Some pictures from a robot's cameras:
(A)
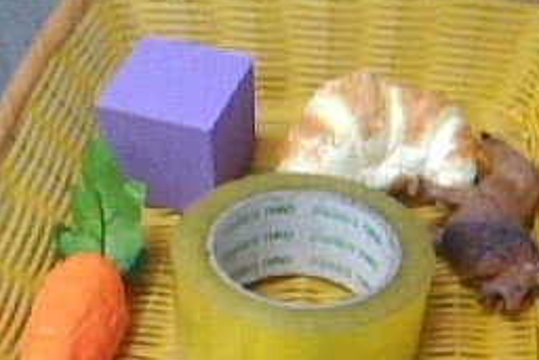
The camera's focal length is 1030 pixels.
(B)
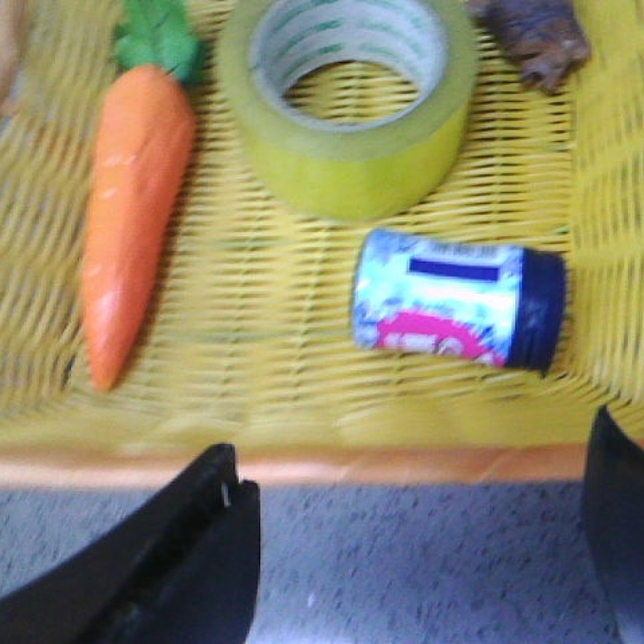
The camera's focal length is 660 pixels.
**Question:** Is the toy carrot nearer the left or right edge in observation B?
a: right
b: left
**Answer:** b: left

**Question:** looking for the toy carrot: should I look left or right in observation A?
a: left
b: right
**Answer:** a: left

